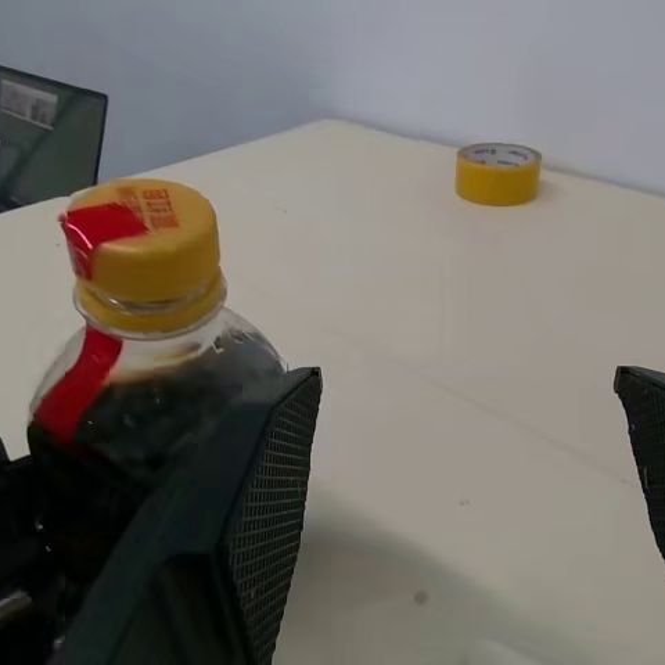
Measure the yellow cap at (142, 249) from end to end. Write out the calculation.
True size: about 3.7 cm
Opposite edges: (134, 179), (153, 330)
Size in the image = sqrt((153 - 134)^2 + (330 - 179)^2) = 152 px
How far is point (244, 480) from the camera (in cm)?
6.5
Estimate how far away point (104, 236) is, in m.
0.118
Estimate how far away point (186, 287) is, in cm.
13.0
